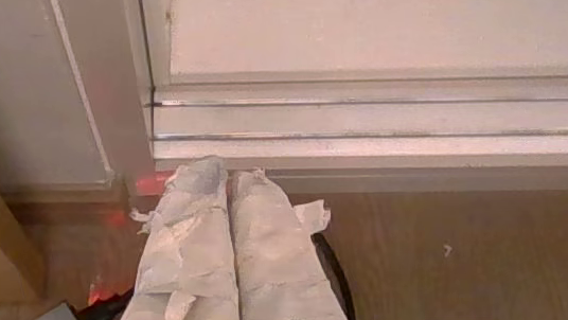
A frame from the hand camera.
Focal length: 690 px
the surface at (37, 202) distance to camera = 0.72 m
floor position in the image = (535, 301)
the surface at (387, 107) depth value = 0.78 m
